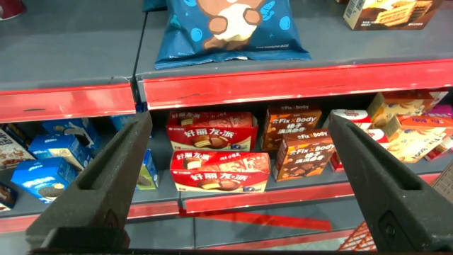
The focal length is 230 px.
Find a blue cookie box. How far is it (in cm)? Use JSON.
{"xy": [39, 173], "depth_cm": 55.6}
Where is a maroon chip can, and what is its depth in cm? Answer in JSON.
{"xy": [13, 13], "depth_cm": 40.3}
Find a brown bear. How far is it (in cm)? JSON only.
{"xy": [235, 16], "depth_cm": 27.7}
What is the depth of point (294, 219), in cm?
109.7
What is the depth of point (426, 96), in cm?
69.6
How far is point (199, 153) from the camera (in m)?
0.621
